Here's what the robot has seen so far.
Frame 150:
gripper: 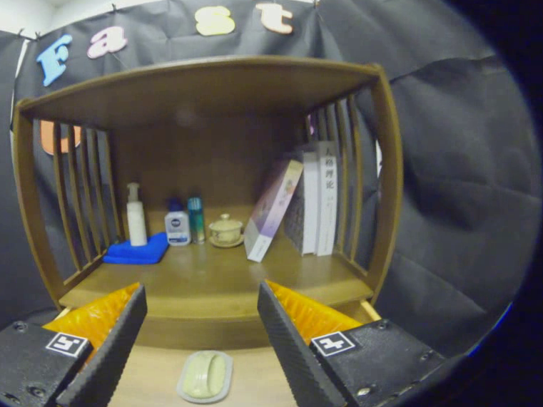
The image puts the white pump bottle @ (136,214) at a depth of 49.1 cm.
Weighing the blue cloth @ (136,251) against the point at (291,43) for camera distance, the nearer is the blue cloth @ (136,251).
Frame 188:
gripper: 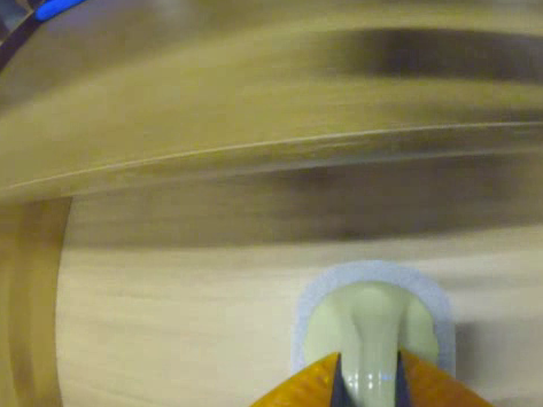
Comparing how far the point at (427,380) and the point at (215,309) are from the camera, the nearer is the point at (427,380).
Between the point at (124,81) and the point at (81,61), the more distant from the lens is the point at (81,61).
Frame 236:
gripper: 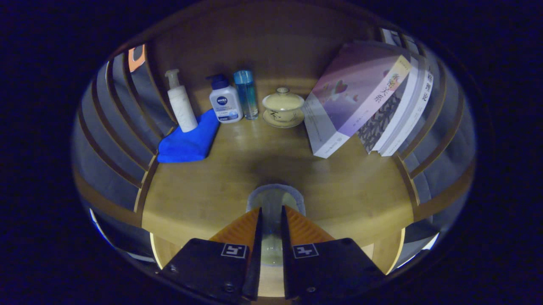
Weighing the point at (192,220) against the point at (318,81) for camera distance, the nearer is the point at (192,220).
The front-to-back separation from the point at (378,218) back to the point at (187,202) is 3.5 cm.
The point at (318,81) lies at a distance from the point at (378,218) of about 30.1 cm.
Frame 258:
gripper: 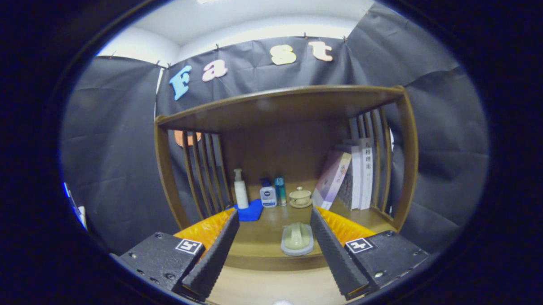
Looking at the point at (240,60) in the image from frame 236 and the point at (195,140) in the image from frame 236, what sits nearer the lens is the point at (240,60) in the image from frame 236.
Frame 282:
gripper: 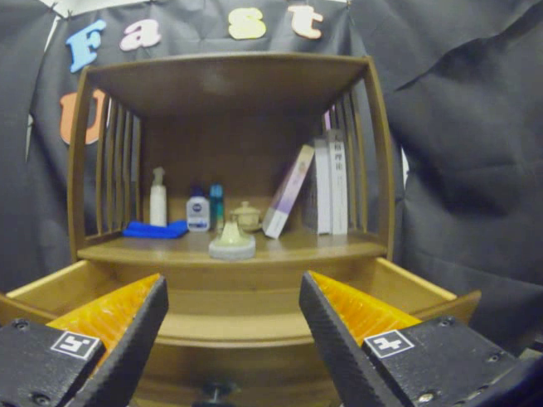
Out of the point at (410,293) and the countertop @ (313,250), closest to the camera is the point at (410,293).
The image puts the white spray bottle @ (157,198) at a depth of 65.5 cm.
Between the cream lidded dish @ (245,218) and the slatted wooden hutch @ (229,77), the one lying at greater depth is the cream lidded dish.
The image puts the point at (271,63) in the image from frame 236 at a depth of 20.1 cm.
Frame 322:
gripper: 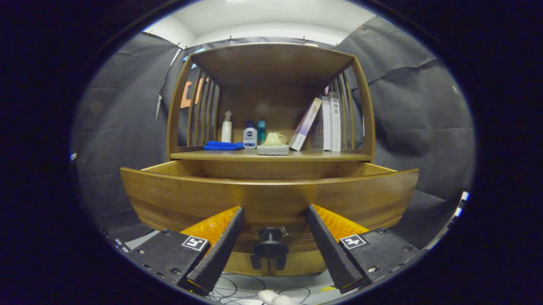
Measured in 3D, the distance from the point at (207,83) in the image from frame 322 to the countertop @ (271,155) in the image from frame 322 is 47.0 cm.
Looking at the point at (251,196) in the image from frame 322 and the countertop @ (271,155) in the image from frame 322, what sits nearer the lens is the point at (251,196) in the image from frame 322.
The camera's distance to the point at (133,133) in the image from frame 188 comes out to 10.9 cm.
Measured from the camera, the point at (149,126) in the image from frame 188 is 10.8 cm away.
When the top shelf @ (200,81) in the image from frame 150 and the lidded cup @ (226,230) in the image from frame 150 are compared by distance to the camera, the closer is the top shelf.
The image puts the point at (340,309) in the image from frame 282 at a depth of 11.4 cm.
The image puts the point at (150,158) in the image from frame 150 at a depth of 50.4 cm.
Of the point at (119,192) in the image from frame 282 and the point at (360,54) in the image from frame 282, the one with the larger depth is the point at (360,54) in the image from frame 282.
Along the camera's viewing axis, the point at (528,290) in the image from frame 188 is 15.0 cm out.
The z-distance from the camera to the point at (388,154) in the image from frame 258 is 28.2 cm.
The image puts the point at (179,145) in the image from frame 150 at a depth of 51.2 cm.
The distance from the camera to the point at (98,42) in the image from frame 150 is 58.6 cm.
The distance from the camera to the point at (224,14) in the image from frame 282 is 102.4 cm.
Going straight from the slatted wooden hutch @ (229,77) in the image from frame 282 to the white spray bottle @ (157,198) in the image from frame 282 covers 40.0 cm.
